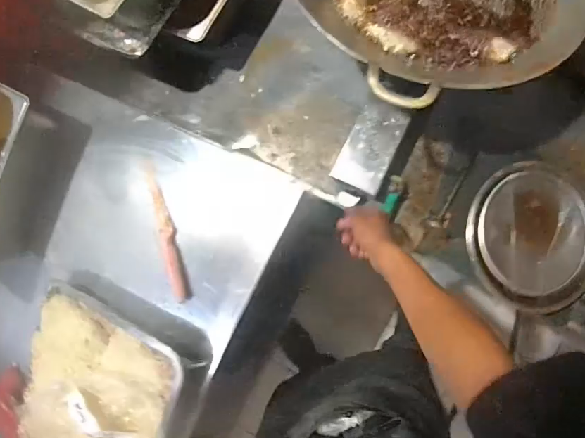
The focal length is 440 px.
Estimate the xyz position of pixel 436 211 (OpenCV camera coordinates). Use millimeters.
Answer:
(255, -16, 744)

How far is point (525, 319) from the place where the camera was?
653 mm

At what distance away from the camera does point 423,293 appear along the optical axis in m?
0.49

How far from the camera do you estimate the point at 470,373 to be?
0.39 metres

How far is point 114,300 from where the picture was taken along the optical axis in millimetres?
648

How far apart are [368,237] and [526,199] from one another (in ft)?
1.08

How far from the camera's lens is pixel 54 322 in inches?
23.44

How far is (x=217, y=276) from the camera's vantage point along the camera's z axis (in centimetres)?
61.8

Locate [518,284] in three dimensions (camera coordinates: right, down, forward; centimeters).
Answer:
(37.9, 10.5, 65.4)

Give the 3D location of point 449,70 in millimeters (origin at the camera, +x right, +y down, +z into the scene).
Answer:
(218, -215, 564)

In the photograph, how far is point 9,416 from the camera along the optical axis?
69.6 cm

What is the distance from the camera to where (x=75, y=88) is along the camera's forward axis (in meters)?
0.71

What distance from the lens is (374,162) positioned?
2.341 feet
